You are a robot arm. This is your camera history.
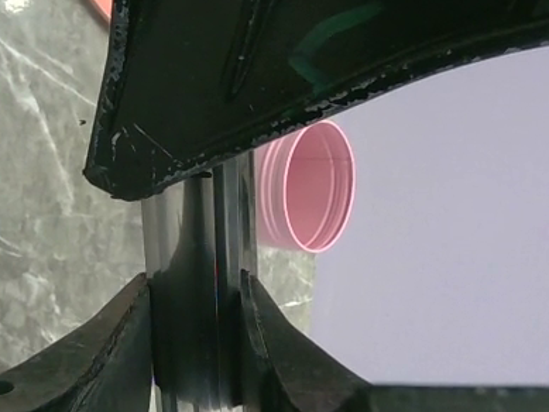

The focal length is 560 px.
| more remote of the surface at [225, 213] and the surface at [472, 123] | surface at [472, 123] |
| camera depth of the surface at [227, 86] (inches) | 3.9 |
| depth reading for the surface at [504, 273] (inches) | 24.8 |
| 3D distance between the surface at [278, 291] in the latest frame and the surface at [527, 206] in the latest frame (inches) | 11.4 |
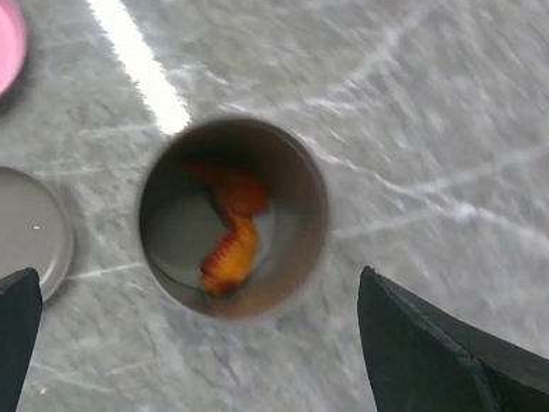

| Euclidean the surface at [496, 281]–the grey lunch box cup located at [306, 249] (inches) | 9.3 |
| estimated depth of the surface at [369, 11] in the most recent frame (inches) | 18.2 |
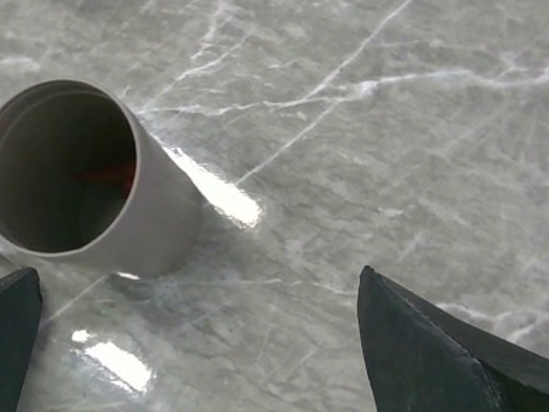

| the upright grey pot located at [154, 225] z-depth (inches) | 13.6 |
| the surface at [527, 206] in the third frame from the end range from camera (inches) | 24.8 |
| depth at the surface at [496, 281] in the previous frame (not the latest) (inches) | 18.7 |
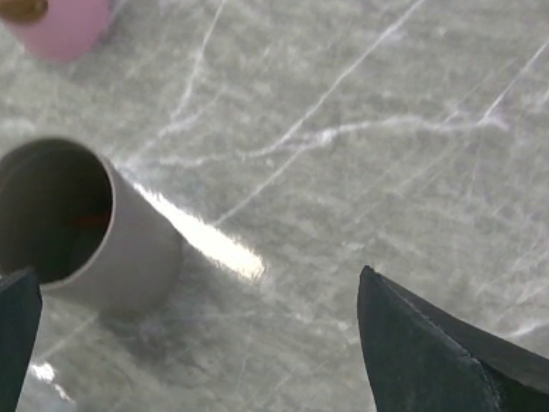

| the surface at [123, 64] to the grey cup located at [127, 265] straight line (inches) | 10.2 |
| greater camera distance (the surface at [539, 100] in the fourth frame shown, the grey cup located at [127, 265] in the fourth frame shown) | surface at [539, 100] in the fourth frame shown |
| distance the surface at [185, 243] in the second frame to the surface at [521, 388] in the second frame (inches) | 14.1 |
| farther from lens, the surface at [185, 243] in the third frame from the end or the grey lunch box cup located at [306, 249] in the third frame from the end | surface at [185, 243] in the third frame from the end |
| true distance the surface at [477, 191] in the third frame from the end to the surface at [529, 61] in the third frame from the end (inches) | 4.7 |
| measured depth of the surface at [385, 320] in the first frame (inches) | 27.3 |
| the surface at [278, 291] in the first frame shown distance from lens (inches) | 26.7 |
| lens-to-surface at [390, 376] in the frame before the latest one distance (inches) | 4.8 |
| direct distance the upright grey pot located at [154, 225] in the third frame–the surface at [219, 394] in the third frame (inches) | 6.1 |
